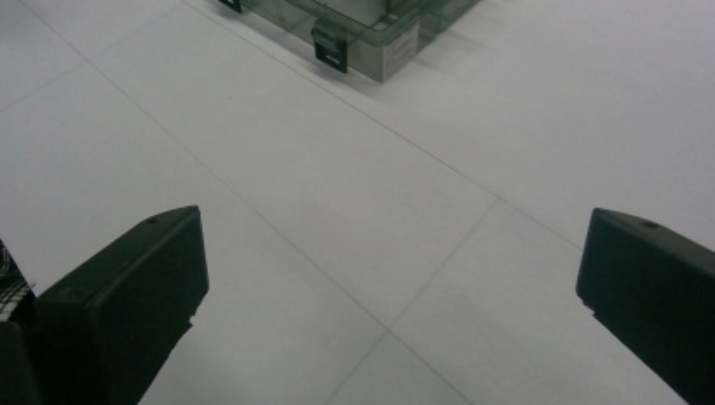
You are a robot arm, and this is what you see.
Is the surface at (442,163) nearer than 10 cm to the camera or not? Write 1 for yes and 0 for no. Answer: 0
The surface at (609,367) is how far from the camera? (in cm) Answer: The camera is separated from the surface at (609,367) by 16.2 cm.
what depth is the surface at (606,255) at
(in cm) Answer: The surface at (606,255) has a depth from the camera of 8.2 cm.
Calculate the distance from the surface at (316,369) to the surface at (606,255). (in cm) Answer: The distance of the surface at (316,369) from the surface at (606,255) is about 12.9 cm.
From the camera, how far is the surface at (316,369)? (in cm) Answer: In this image, the depth of the surface at (316,369) is roughly 16.9 cm.
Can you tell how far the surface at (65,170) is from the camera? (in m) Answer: From where the picture was taken, the surface at (65,170) is about 0.236 m away.
